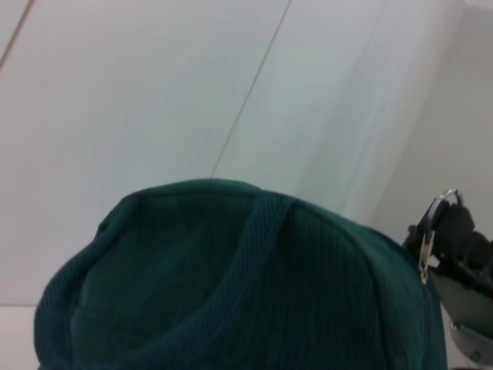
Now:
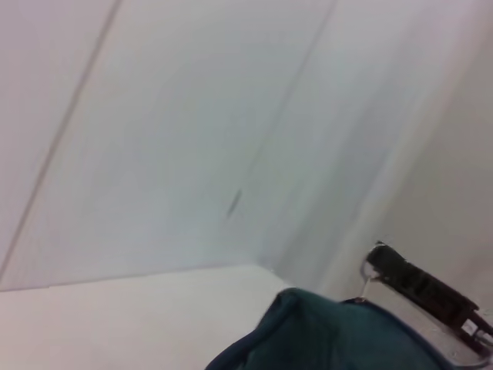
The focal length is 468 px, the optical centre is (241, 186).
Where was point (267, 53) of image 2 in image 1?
[216, 56]
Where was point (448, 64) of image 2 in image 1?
[400, 104]
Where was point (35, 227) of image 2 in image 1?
out of view
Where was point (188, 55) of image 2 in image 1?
[128, 40]
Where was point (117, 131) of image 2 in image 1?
[45, 114]
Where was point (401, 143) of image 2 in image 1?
[361, 182]
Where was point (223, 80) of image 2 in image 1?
[168, 76]
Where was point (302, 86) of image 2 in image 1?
[255, 100]
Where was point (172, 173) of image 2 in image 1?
[113, 175]
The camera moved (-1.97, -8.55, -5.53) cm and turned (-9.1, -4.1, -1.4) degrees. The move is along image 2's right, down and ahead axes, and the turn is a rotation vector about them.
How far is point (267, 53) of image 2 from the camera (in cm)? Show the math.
In image 1: (216, 56)
Lens distortion: small
With the camera's turn undone = (216, 56) rotated by (9.1, 4.1, 1.4) degrees = (253, -29)
Parallax in y = -29 − 53 = -82 px
Pixels from centre = -29 − 186 = -215 px
Depth = (focal length × move down − pixels from centre × move ahead) / parallax = (468 × (-8.55) − (-215) × (-5.53)) / (-82) = (-4001.4 − 1188.95) / (-82) = -5190.35 / (-82) = 63.3 cm
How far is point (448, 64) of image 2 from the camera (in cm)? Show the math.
In image 1: (400, 104)
Lens distortion: small
With the camera's turn undone = (400, 104) rotated by (9.1, 4.1, 1.4) degrees = (449, 26)
Parallax in y = 26 − 64 = -38 px
Pixels from centre = 26 − 186 = -160 px
Depth = (focal length × move down − pixels from centre × move ahead) / parallax = (468 × (-8.55) − (-160) × (-5.53)) / (-38) = (-4001.4 − 884.8) / (-38) = -4886.2 / (-38) = 128.6 cm
